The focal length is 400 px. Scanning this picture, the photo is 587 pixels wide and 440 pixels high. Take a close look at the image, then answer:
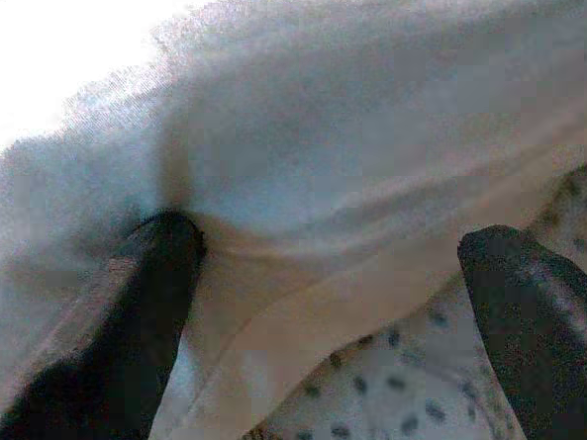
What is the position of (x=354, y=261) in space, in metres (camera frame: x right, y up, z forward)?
(0.017, -0.012, 0.113)

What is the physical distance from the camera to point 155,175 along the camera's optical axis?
8.1 cm

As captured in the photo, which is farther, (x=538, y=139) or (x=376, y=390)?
(x=376, y=390)

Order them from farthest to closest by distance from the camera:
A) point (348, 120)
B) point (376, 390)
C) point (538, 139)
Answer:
point (376, 390), point (538, 139), point (348, 120)

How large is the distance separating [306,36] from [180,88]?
2.5 cm

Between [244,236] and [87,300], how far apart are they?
39mm

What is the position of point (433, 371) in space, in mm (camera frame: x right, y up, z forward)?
(58, -63, 167)

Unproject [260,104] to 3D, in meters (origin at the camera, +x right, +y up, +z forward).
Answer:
(-0.006, 0.022, 0.078)

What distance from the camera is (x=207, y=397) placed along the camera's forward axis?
116 millimetres

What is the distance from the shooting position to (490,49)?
0.088 meters

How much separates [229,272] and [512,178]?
86 mm

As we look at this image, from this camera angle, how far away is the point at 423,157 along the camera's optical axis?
9.6 centimetres

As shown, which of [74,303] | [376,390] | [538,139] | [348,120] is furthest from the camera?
[376,390]

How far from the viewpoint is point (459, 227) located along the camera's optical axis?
121mm

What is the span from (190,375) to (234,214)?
0.045m

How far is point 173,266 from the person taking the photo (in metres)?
0.080

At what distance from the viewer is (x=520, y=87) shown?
0.096 m

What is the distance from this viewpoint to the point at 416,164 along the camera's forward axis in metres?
0.096

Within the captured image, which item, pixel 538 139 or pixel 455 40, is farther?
pixel 538 139

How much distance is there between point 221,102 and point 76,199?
0.114 feet

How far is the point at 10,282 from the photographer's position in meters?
0.084

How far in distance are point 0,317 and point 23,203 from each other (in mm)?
27
